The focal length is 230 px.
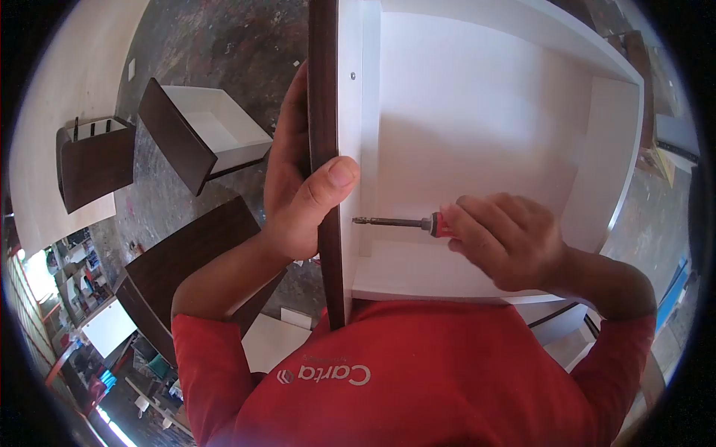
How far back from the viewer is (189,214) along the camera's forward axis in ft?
3.402

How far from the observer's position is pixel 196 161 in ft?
1.485

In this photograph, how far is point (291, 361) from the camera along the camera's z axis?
0.654 ft

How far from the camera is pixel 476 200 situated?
18.4cm

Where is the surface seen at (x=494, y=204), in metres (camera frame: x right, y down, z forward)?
(0.118, -0.011, 0.170)

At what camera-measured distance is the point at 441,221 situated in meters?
0.196

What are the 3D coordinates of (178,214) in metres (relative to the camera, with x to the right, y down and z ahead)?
(-1.041, -0.022, 1.055)

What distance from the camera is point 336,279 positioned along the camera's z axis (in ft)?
0.633

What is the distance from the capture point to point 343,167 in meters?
0.130

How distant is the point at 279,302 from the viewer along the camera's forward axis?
3.609 feet

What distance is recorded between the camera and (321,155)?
0.135 m
